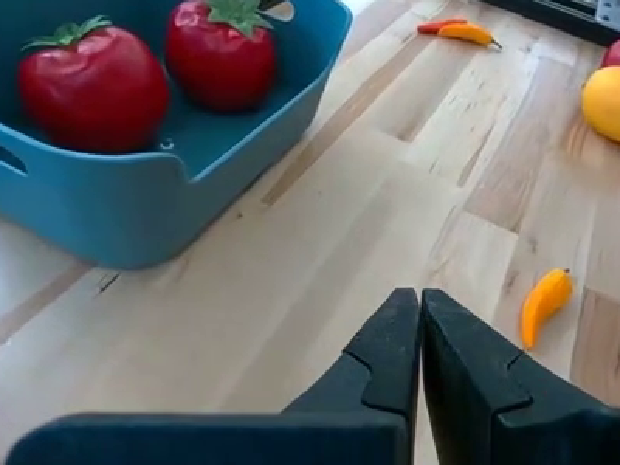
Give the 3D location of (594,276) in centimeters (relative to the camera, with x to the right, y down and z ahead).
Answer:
(16.8, 2.6, 27.8)

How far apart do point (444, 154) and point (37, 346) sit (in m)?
0.260

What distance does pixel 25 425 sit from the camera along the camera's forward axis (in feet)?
0.641

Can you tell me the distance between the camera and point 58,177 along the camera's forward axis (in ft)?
0.635

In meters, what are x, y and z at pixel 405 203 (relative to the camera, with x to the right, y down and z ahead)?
(0.059, -0.018, 0.304)

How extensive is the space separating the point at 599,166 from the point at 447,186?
0.139m

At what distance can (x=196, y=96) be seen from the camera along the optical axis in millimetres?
324

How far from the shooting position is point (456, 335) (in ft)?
0.255

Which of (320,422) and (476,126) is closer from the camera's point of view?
(320,422)

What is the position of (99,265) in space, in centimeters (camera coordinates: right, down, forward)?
(-9.6, 1.5, 24.8)

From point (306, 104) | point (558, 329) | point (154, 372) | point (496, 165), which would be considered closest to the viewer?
point (154, 372)

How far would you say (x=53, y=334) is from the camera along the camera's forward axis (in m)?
0.222

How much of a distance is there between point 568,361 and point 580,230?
0.107 meters

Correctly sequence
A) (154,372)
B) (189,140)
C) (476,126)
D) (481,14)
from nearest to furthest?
1. (154,372)
2. (189,140)
3. (476,126)
4. (481,14)

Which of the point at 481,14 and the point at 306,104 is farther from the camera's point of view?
the point at 481,14

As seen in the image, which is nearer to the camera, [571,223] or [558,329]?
[558,329]

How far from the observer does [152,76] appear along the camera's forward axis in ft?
0.899

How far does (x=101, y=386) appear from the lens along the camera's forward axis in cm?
20.8

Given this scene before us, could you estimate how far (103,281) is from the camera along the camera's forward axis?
0.242 m

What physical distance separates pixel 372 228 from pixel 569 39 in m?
0.414

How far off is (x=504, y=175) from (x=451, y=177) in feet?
0.136

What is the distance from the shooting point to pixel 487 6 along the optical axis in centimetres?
55.9

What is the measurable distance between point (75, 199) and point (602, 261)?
0.927ft
